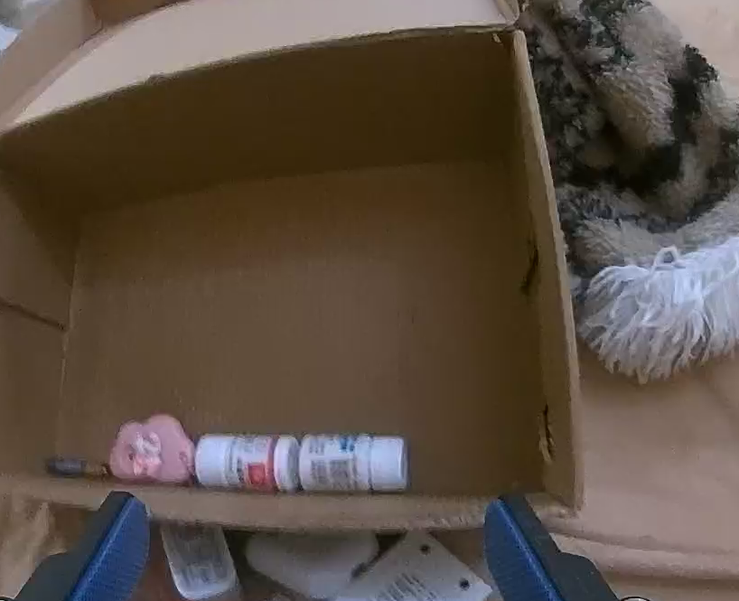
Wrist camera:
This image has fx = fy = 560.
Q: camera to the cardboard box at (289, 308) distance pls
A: 11.3 inches
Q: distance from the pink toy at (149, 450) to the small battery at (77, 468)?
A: 2.4 inches
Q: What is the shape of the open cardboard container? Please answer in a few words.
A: Rectangular
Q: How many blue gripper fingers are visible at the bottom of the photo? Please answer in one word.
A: Two
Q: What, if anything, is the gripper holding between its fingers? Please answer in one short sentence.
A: The gripper does not appear to be holding anything.
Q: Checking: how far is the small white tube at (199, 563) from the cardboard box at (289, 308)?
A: 5.4 inches
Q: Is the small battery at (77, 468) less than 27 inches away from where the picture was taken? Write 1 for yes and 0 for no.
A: 1
